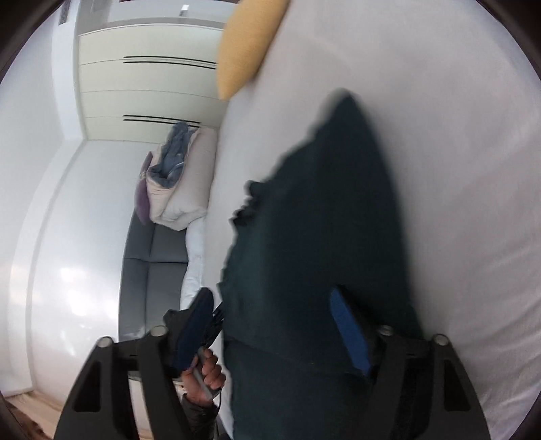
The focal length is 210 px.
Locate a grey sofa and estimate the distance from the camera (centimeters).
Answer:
(152, 271), 146.0 centimeters

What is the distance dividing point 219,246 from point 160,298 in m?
1.099

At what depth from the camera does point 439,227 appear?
0.206ft

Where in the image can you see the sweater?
(321, 220)

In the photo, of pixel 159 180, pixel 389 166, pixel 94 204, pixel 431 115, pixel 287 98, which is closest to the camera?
pixel 431 115

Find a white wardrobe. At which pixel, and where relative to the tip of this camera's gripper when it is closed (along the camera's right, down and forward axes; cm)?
(149, 91), offset (-132.8, -156.7, 144.6)

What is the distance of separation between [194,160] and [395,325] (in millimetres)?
1315

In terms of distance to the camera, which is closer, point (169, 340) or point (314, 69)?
point (169, 340)

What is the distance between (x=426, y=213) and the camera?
0.229ft

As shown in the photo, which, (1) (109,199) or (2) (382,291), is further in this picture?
(1) (109,199)

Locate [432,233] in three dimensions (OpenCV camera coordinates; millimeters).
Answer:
(66, 0, 66)

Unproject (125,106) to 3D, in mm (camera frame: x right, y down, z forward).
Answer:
(-1684, -1460, 1609)

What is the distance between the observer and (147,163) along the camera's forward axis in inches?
45.75

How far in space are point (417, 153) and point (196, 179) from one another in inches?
48.63

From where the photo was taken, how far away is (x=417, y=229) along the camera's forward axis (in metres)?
0.074

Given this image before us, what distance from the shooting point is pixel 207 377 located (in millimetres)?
325

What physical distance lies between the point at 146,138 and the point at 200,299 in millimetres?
2830

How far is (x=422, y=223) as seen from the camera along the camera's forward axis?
0.072 m

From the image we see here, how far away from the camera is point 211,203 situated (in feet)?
3.406

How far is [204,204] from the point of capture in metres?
1.178
